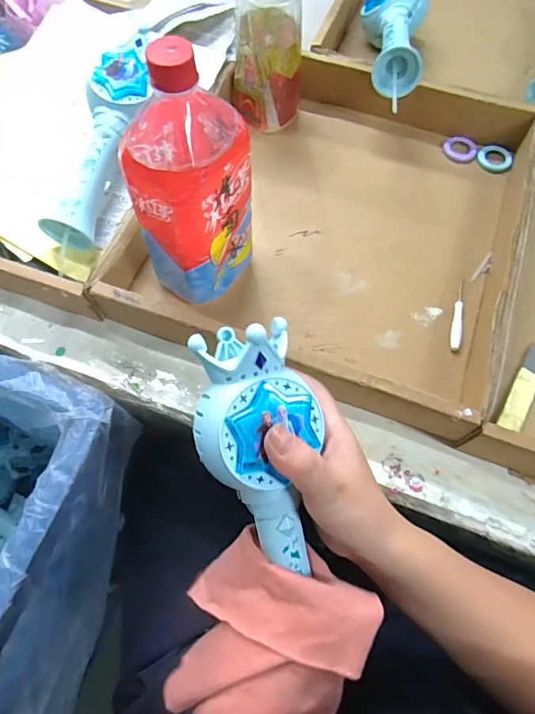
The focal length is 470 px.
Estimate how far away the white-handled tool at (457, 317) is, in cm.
45.8
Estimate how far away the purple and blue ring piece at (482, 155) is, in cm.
54.5
